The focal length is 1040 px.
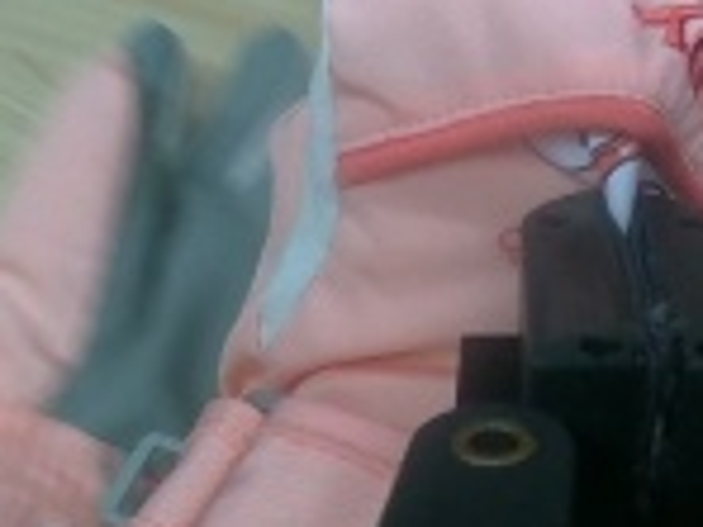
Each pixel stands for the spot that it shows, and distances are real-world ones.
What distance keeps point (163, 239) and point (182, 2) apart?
144mm

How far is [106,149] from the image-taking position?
28.5 centimetres

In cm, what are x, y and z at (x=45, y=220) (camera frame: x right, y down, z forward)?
(-7.7, -1.1, 28.1)

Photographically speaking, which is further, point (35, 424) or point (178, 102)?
point (178, 102)

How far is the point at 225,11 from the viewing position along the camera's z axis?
38.8cm

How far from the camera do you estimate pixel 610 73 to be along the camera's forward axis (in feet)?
0.358

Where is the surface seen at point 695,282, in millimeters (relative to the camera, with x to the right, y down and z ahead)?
(29, 2, 85)

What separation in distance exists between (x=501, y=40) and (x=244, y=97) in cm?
21.5

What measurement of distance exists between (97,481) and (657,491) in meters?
0.194

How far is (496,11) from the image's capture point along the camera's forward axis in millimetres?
114

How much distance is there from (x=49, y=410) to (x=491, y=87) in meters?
0.180

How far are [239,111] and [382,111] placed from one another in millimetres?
206

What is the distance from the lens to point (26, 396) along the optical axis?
26.5 cm

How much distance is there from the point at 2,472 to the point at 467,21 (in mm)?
189

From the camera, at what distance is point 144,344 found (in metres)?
0.265

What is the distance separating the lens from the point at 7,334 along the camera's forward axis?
0.272 meters

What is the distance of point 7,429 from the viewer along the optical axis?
26.4 cm

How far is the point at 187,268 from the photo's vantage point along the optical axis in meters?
0.278

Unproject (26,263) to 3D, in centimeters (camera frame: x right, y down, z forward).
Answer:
(-8.1, 0.0, 27.7)
